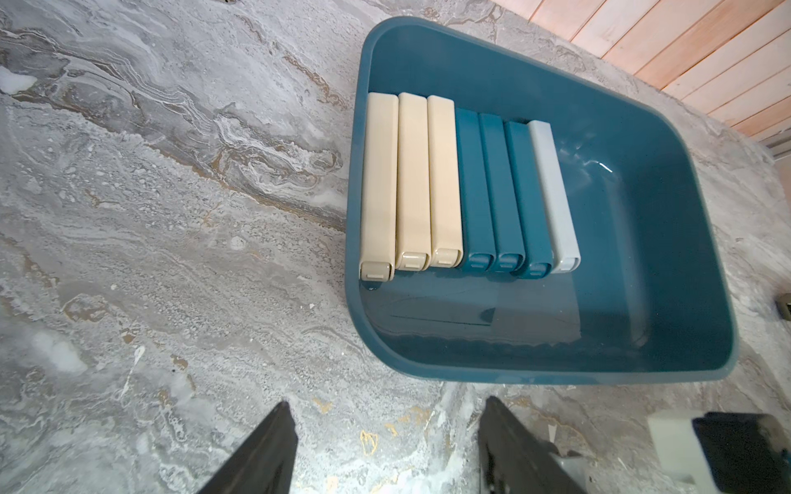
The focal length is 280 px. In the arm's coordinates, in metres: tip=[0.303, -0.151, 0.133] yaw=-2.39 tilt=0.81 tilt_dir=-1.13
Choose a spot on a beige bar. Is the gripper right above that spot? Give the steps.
Beige bar: pixel (377, 215)
Going straight down, the gripper lands at: (340, 372)
Error right in the picture ≈ 0.016 m
Error up in the picture ≈ 0.102 m
Picture right, in the arm's axes = (cos(yaw), sin(yaw)) = (cos(-2.39), sin(-2.39)) = (-0.731, -0.683)
Picture up, in the arm's axes = (-sin(yaw), cos(yaw)) = (0.683, -0.731)
Move = error right × picture right + error up × picture up = 0.016 × (-0.731, -0.683) + 0.102 × (0.683, -0.731) = (0.058, -0.085) m
New position = tip + move = (0.303, -0.151) + (0.058, -0.085) = (0.361, -0.236) m
Distance to move = √(0.058² + (-0.085)²) = 0.103 m
Lined up (within 0.02 m)? 0.103 ≥ 0.02, so no
